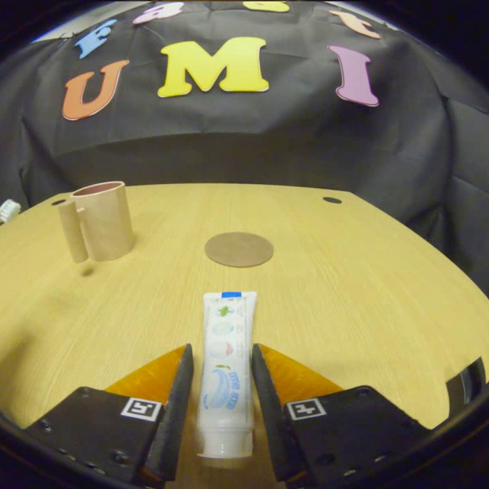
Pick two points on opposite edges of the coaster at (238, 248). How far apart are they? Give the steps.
Actual size ≈ 9.4 cm
Edges: (204, 249), (273, 249)
Size in pixels = 273 - 204 = 69 px
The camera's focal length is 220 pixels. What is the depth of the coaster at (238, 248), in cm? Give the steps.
Depth = focal length × actual size / size in pixels = 220 × 9.4 / 69 = 30.0 cm
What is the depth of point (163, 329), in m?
0.171
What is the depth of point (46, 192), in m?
0.709
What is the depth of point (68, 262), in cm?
25.2
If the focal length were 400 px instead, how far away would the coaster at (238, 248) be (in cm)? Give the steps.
Depth = focal length × actual size / size in pixels = 400 × 9.4 / 69 = 54.5 cm
